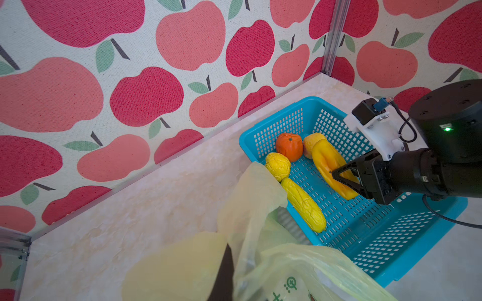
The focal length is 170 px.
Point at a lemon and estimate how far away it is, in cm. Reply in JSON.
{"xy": [278, 164], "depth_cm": 41.0}
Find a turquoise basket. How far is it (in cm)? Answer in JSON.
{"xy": [385, 237], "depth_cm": 31.6}
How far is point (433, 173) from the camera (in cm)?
21.1
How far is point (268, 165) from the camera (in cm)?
42.1
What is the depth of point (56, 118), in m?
0.38
